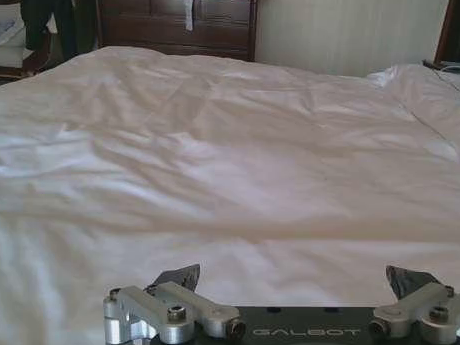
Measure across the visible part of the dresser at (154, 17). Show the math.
True span ≈ 114.6 cm
Opposite edges: (98, 12), (255, 26)
Apparent span = √((255 − 98)² + (26 − 12)²) = 158 px
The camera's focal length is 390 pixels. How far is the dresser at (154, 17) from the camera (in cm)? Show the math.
Distance from the camera = focal length × true span / apparent span = 390 × 114.6 / 158 = 282.9 cm
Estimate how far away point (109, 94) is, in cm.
94.9
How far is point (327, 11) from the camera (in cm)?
329.4
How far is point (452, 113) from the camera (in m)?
0.917
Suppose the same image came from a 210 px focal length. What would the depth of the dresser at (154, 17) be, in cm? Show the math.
Distance from the camera = focal length × true span / apparent span = 210 × 114.6 / 158 = 152.3 cm
